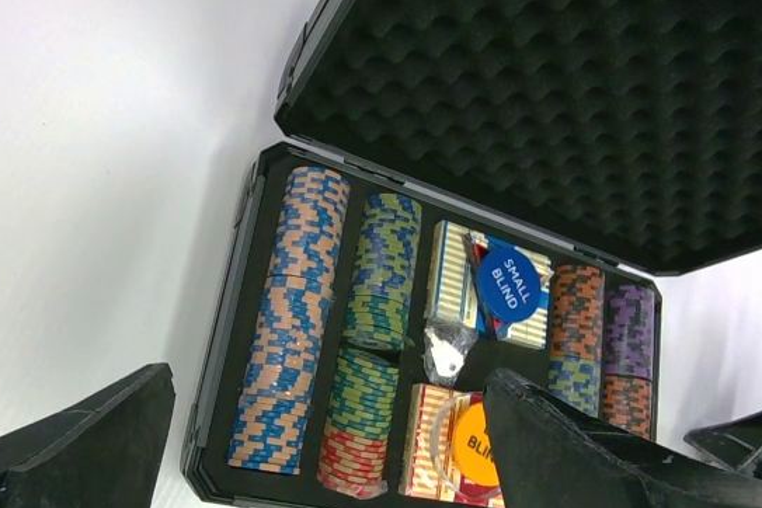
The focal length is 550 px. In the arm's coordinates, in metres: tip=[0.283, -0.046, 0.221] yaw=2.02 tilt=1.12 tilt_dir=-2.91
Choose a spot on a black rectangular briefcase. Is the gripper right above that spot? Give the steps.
Black rectangular briefcase: pixel (219, 375)
Going straight down, the gripper lands at: (209, 404)
Error right in the image: about 0.004 m
Error up in the image: about 0.016 m
Image right, in the arm's axes = (cos(yaw), sin(yaw)) = (cos(2.02), sin(2.02)) = (-0.434, 0.901)
Image up, in the arm's axes = (-sin(yaw), cos(yaw)) = (-0.901, -0.434)
Move = error right * image right + error up * image up = 0.004 * (-0.434, 0.901) + 0.016 * (-0.901, -0.434) = (-0.016, -0.003) m
Goal = tip + move = (0.283, -0.046) + (-0.016, -0.003) = (0.267, -0.049) m
Distance to move = sqrt((-0.016)^2 + (-0.003)^2) = 0.016 m
Lined up (within 0.02 m)? 0.016 < 0.02, so yes
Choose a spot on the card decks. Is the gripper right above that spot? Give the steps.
Card decks: pixel (453, 263)
Going straight down, the gripper lands at: (209, 404)
Error right in the image: about 0.148 m
Error up in the image: about 0.091 m
Image right, in the arm's axes = (cos(yaw), sin(yaw)) = (cos(2.02), sin(2.02)) = (-0.434, 0.901)
Image up, in the arm's axes = (-sin(yaw), cos(yaw)) = (-0.901, -0.434)
Move = error right * image right + error up * image up = 0.148 * (-0.434, 0.901) + 0.091 * (-0.901, -0.434) = (-0.146, 0.094) m
Goal = tip + move = (0.283, -0.046) + (-0.146, 0.094) = (0.137, 0.048) m
Distance to move = sqrt((-0.146)^2 + 0.094^2) = 0.174 m
Lined up (within 0.02 m)? 0.174 >= 0.02, so no
